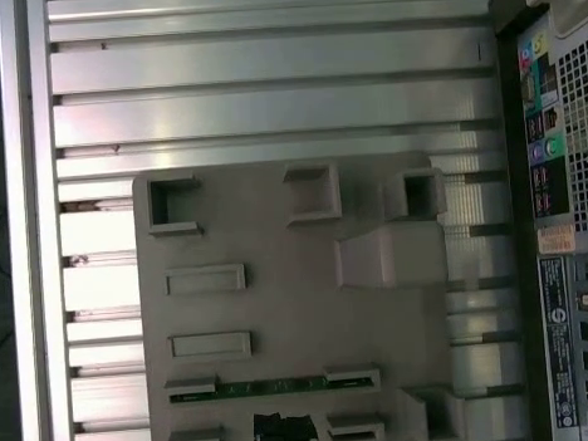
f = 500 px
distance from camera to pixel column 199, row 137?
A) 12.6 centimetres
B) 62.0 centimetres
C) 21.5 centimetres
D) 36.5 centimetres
D) 36.5 centimetres
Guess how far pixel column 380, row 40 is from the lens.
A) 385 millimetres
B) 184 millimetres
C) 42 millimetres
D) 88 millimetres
A) 385 millimetres
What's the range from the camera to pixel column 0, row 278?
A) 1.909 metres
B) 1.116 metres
B) 1.116 metres
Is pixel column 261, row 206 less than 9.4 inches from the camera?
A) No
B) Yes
A) No
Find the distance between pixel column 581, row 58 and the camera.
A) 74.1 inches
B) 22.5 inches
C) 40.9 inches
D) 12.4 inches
D) 12.4 inches
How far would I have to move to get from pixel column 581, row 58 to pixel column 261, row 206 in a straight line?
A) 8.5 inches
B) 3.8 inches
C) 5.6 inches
A) 8.5 inches
